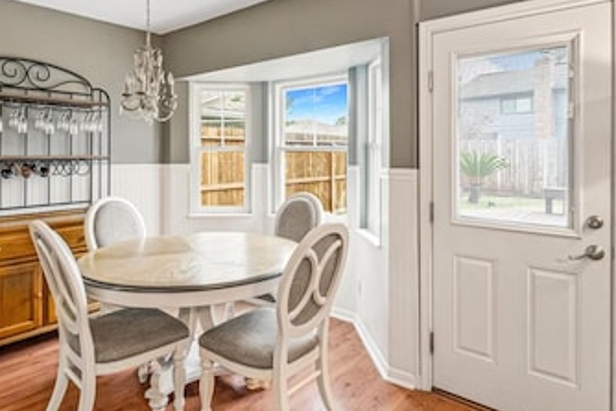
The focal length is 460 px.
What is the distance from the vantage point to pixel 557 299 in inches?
88.6

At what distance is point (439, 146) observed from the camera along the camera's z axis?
2509mm

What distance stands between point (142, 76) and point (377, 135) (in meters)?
1.62

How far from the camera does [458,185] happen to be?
2.49 meters

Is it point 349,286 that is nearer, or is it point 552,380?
point 552,380

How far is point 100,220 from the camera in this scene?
3.00 meters

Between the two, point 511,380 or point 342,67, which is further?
point 342,67

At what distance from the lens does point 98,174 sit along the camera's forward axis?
12.6 ft

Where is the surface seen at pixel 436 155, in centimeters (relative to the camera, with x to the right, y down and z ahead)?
(69, -29, 253)

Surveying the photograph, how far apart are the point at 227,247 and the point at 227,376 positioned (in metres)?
0.78

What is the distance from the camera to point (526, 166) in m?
2.27

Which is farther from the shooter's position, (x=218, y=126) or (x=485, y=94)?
(x=218, y=126)

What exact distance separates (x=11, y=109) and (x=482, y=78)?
3.13m

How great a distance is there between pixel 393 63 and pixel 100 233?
2.13 meters

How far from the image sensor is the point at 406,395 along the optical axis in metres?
2.68

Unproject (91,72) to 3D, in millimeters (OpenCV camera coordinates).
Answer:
(-1837, -1137, 3706)

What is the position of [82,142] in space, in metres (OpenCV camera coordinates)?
(-1.87, -0.54, 3.69)

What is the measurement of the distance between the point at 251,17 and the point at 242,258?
6.46 feet

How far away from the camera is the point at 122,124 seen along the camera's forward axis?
400cm

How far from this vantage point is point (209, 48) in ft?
12.4

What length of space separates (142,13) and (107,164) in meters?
1.32

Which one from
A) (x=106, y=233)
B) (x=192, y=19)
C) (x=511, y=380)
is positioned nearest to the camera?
(x=511, y=380)

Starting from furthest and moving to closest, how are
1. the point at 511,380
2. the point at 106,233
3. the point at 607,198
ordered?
the point at 106,233
the point at 511,380
the point at 607,198
